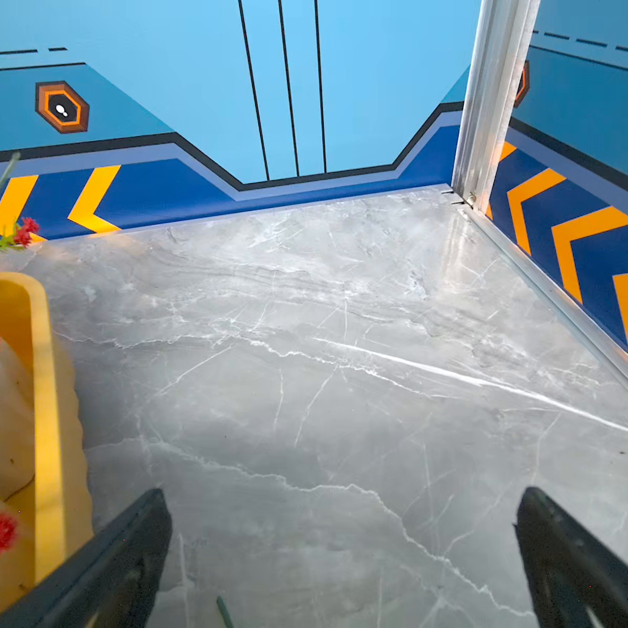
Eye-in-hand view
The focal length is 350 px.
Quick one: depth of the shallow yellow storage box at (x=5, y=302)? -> 216 millimeters.
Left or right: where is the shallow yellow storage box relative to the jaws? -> The answer is left.
